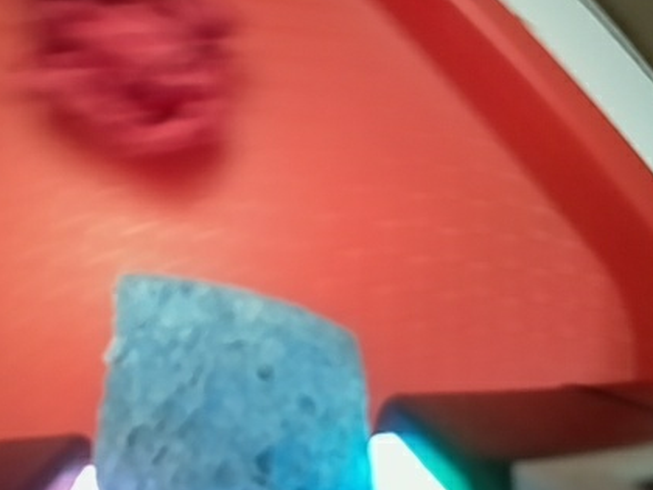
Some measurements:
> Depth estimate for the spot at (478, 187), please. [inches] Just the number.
6.2
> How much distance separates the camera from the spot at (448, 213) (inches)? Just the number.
6.1
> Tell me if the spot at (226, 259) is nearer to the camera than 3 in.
No.
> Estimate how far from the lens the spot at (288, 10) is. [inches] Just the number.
5.9
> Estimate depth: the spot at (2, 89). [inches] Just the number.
5.0
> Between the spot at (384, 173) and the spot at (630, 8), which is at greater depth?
spot at (630, 8)
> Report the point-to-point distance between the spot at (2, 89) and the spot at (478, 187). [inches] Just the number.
5.4
